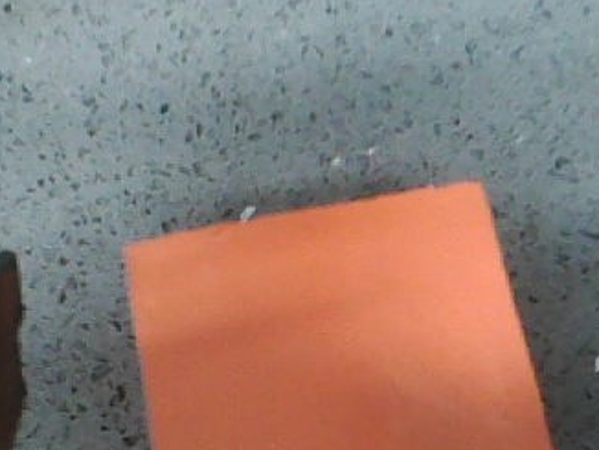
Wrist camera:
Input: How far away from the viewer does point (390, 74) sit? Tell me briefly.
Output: 0.218 m or so.
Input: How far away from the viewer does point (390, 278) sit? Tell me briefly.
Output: 0.143 m or so.
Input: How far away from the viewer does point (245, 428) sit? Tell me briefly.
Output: 0.136 m or so.
